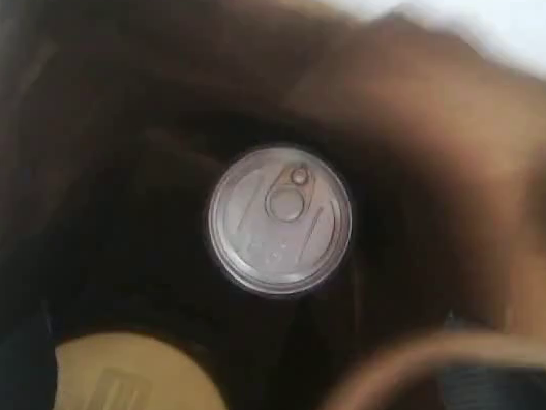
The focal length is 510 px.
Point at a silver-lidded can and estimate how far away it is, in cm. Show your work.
Position in the image: (280, 210)
Endpoints: (279, 145), (279, 294)
Apparent span = 294 - 145 = 149 px
Physical span: about 7.1 cm
Distance = focal length * physical span / apparent span = 510 * 7.1 / 149 = 24.3 cm
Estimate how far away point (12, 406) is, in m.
0.096
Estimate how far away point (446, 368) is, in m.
0.113
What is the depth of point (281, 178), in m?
0.243
